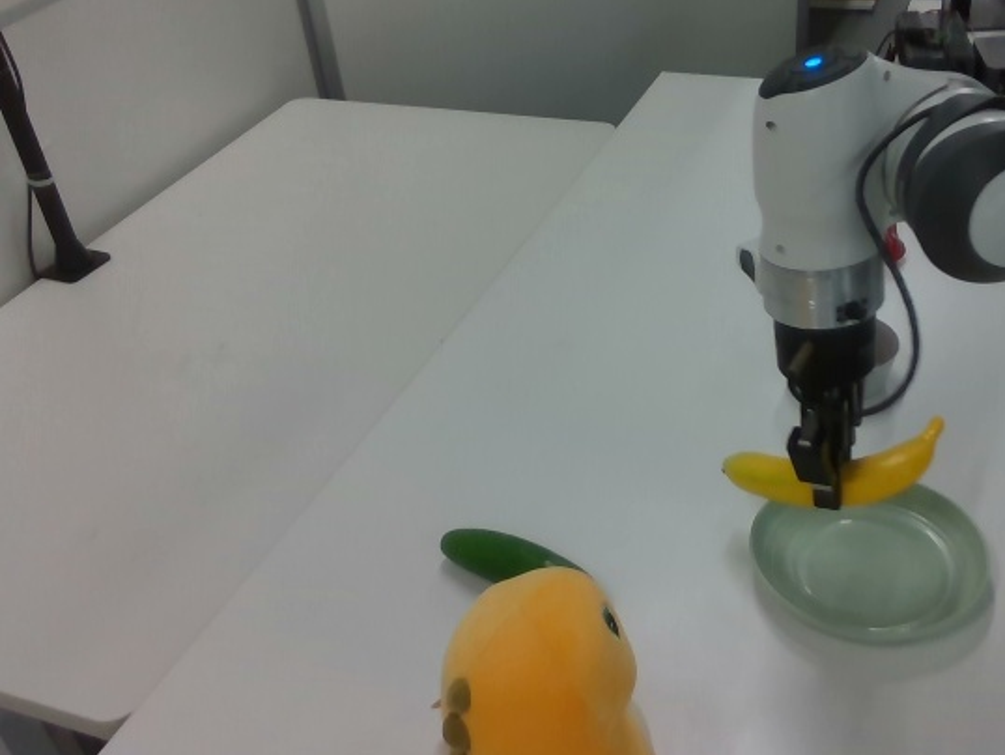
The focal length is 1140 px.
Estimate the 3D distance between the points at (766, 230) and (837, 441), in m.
0.183
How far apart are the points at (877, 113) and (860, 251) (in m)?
0.092
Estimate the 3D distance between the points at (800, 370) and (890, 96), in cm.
20.5
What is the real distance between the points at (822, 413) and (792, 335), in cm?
6.5
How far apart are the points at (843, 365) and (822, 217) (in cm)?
12.2
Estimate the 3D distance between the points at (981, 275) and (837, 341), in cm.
13.0
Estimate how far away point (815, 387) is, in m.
0.832
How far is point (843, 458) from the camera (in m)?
0.924
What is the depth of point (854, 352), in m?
0.816
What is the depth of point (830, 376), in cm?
82.3
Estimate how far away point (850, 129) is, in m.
0.721
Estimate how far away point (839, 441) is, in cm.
86.7
